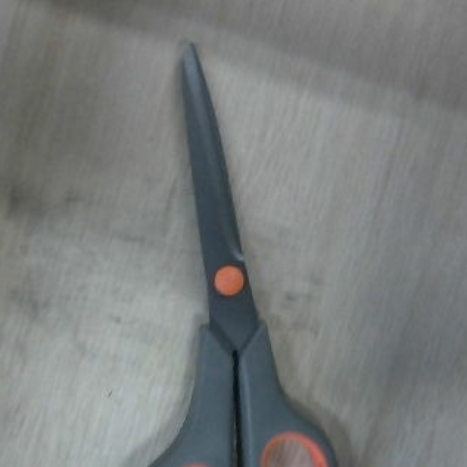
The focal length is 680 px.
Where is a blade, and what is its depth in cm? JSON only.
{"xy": [234, 318], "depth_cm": 23.2}
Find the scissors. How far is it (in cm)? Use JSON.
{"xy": [242, 414], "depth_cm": 23.2}
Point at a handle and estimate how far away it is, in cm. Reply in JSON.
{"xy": [271, 425], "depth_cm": 23.2}
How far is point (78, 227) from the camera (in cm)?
23.1
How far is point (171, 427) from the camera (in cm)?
23.8
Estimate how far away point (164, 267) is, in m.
0.235
